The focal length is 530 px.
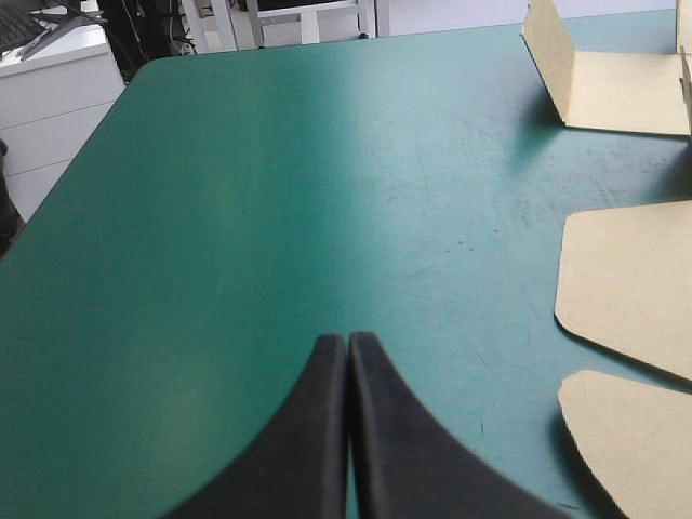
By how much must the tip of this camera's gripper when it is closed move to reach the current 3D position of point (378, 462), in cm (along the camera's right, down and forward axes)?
(0.3, -0.2, -5.0)

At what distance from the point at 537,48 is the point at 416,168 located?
16.4 centimetres

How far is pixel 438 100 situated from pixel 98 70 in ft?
3.81

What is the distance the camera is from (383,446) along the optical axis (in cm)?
7.4

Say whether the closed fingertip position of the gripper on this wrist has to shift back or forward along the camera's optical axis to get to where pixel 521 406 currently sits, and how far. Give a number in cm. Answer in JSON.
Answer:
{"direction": "forward", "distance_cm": 17.7}

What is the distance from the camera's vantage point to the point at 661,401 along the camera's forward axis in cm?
28.9

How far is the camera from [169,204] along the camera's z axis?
473mm

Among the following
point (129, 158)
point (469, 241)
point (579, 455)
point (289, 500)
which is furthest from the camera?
point (129, 158)

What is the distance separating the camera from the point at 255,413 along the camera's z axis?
0.31m

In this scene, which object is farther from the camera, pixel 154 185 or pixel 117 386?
pixel 154 185

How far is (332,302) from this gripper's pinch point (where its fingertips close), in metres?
0.25

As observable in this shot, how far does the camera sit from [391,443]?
7.5 centimetres

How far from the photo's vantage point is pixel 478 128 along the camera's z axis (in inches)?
20.56

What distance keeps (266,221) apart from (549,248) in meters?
0.22

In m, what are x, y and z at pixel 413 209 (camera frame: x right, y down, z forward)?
(0.059, -0.019, 0.437)

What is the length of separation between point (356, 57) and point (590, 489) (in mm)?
551

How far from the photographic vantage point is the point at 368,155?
0.51 m

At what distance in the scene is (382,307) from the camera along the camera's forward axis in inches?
14.16

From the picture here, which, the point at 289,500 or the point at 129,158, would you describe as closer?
the point at 289,500

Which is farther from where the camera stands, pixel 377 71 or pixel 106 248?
pixel 377 71

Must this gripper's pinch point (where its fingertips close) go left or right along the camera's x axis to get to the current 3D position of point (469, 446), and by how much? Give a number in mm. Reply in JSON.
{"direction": "right", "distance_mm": 66}

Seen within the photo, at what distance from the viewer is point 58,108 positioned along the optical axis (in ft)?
4.71

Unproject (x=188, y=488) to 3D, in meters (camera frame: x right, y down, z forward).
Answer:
(-0.079, 0.133, 0.280)

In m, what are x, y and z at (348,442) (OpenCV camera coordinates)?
(0.001, 0.039, 0.100)

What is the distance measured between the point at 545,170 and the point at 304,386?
16.44 inches

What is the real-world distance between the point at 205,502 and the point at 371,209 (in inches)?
15.17

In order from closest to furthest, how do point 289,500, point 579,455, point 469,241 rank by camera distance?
point 289,500, point 579,455, point 469,241
